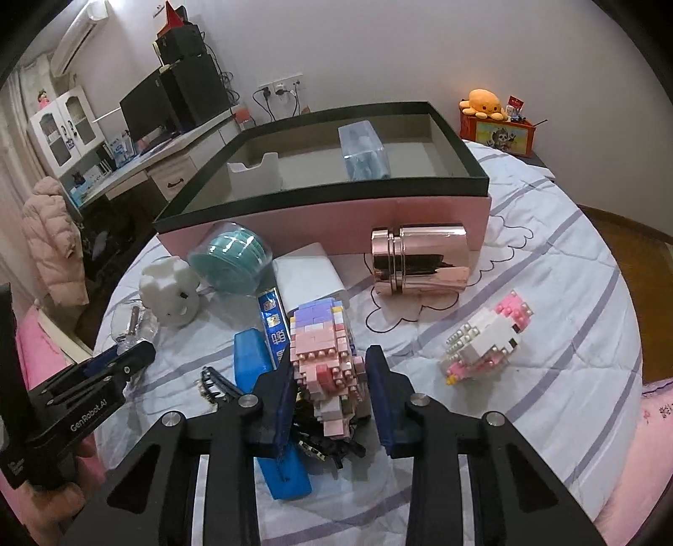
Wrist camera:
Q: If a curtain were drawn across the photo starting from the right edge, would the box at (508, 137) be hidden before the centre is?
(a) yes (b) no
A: (a) yes
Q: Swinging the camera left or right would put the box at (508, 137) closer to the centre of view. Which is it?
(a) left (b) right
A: (b) right
